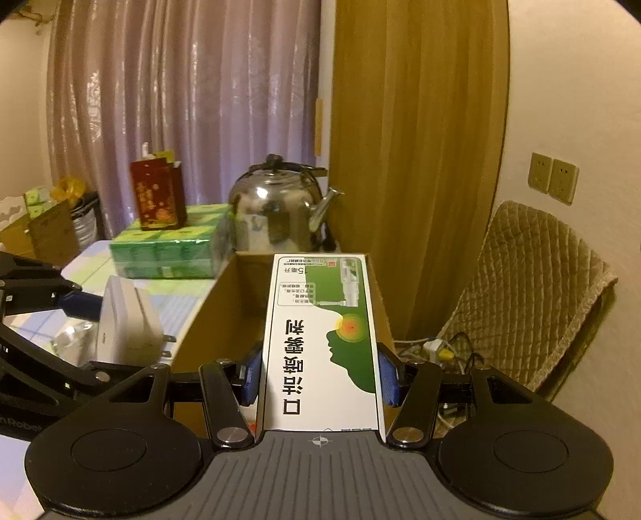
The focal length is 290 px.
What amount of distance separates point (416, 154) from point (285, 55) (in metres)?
1.024

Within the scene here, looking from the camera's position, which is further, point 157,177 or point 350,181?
point 350,181

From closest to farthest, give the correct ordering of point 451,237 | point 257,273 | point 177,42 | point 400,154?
1. point 257,273
2. point 400,154
3. point 451,237
4. point 177,42

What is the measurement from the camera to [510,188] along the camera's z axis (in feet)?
2.267

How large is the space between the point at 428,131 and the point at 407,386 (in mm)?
761

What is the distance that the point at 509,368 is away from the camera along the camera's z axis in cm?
56.9

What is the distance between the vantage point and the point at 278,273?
0.156m

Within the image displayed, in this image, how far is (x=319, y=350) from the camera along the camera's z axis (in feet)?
0.416

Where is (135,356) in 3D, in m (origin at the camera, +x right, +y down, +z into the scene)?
(-0.089, 0.039, 0.123)

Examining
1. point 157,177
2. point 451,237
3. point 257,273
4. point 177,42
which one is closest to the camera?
point 257,273

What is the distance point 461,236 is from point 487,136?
0.316 m

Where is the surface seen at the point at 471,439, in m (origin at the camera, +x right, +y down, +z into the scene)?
(0.033, 0.035, 0.051)

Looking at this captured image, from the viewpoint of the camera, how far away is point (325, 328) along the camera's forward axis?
134 mm

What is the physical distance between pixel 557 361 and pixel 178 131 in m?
1.811

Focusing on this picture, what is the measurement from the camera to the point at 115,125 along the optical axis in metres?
1.274

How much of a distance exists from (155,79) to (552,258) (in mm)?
1815

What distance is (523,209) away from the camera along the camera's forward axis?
0.593m

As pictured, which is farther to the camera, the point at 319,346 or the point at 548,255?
the point at 548,255

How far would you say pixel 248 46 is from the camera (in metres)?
1.169

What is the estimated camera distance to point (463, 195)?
768mm

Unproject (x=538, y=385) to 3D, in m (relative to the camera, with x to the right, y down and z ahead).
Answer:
(0.446, 0.221, 0.459)

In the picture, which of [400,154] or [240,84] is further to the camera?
[240,84]

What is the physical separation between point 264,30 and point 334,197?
4.127 ft
